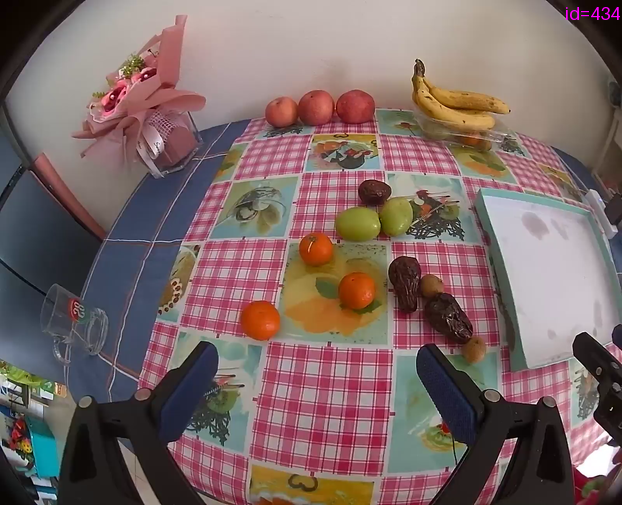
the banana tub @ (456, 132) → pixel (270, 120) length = 369 mm
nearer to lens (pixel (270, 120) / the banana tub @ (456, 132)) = The banana tub @ (456, 132)
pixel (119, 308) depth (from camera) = 289 mm
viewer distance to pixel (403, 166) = 321 mm
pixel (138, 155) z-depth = 351 mm
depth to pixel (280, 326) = 241 mm
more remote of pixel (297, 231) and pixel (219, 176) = Pixel (219, 176)
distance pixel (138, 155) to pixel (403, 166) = 510 mm
